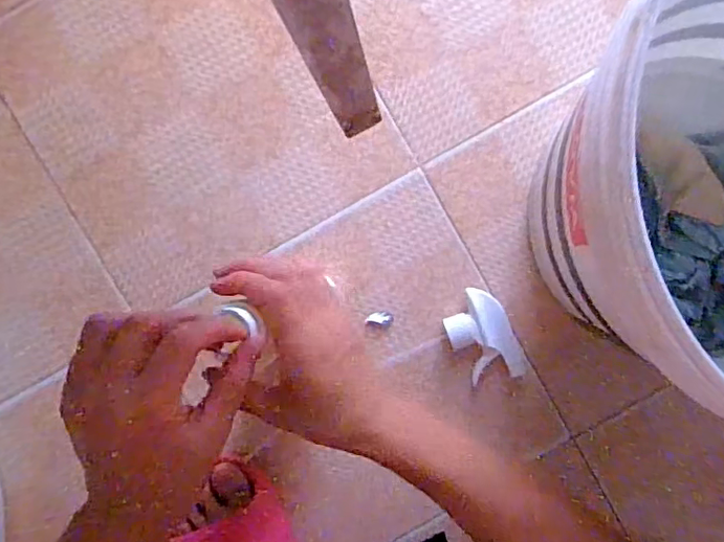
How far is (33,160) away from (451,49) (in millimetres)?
399

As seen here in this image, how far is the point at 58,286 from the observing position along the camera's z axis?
59.5cm

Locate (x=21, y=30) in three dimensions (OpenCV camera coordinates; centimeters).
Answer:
(-30.4, -21.6, 59.7)

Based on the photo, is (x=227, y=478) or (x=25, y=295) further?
(x=25, y=295)

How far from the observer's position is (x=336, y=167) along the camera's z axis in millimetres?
567

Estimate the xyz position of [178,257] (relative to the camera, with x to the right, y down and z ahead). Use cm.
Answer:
(-16.7, -1.1, 58.0)

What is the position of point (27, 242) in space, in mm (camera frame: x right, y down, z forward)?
(-305, -25, 598)

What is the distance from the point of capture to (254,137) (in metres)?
0.572

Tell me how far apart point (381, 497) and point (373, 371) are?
0.125 m

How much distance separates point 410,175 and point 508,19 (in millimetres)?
174

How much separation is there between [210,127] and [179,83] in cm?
4.8

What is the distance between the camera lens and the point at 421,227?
21.99 inches

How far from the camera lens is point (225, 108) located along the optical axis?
577 millimetres

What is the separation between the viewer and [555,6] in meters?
0.545

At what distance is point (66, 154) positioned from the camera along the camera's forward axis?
1.946 feet

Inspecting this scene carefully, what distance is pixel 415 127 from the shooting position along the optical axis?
0.558m

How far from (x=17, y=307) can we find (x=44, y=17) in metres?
0.267

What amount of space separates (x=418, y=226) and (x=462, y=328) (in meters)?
0.106

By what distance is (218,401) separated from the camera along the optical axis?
1.063 feet
